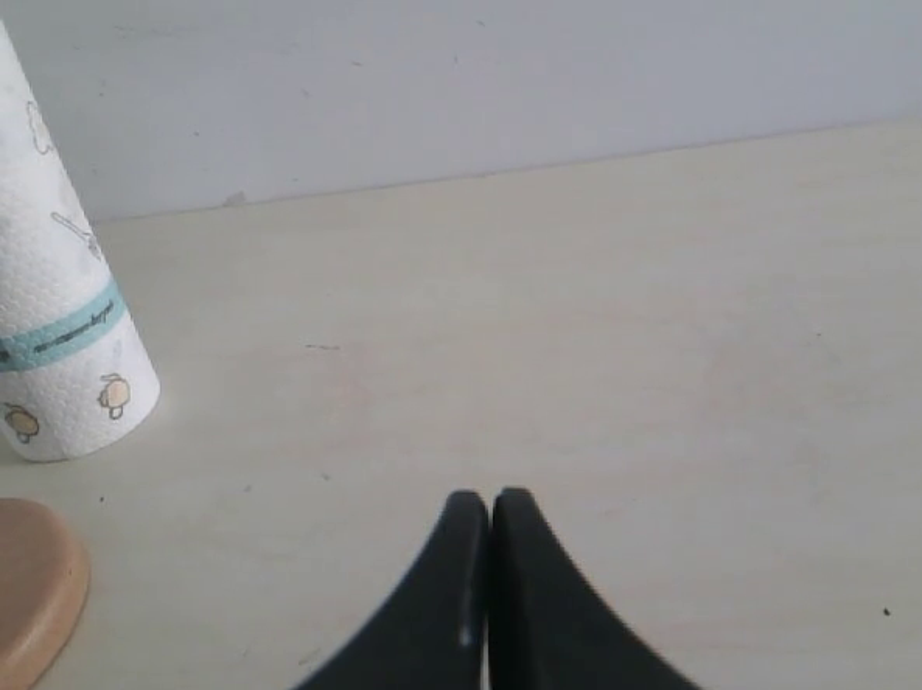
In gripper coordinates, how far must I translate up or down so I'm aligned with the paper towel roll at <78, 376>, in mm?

84 mm down

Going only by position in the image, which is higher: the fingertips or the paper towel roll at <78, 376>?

the paper towel roll at <78, 376>

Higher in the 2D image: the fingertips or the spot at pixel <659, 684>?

the fingertips

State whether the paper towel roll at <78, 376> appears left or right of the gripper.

left

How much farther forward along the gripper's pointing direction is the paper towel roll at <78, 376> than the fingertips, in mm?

about 269 mm

